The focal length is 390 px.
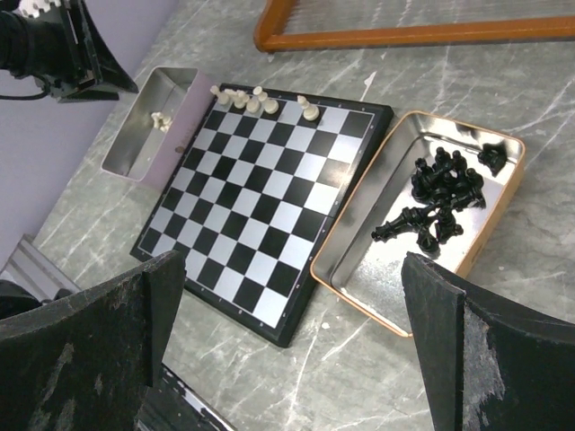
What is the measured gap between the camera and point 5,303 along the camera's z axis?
1.433ft

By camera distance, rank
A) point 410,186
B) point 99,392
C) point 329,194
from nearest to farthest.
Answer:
point 99,392 < point 410,186 < point 329,194

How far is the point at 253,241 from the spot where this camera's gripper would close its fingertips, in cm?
30.5

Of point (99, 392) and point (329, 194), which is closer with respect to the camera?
point (99, 392)

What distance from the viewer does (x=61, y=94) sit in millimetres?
469

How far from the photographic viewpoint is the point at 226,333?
1.459 feet

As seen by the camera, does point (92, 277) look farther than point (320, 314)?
Yes

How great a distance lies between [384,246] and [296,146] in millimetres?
164

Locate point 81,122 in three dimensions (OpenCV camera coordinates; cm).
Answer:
(-38.5, -17.4, 74.3)

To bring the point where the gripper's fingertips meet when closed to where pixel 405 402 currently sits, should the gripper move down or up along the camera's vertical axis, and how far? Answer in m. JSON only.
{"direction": "down", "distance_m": 0.143}

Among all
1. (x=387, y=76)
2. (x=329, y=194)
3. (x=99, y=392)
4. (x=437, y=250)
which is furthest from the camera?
(x=387, y=76)

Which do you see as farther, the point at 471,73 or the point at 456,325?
the point at 471,73

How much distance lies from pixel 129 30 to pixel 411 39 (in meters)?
0.562

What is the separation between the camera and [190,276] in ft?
1.575

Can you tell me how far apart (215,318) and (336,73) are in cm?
34.3

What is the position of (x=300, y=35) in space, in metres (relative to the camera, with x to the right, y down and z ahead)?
(0.018, -0.248, 0.535)

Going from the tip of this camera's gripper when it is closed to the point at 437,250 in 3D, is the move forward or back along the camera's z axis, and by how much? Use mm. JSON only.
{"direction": "forward", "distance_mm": 209}

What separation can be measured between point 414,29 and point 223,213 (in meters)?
0.316

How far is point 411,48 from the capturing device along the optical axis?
18.11 inches

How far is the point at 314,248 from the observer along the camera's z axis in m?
0.409

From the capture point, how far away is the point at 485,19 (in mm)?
423

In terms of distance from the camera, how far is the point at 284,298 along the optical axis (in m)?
0.405

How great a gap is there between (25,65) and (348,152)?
351 mm

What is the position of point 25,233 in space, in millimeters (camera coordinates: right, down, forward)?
(-482, 34, 737)

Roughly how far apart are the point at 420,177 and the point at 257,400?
0.277 meters

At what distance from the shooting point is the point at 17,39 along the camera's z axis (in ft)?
1.308

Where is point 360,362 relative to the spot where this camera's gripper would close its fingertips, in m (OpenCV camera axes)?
(0.066, 0.119, 0.210)
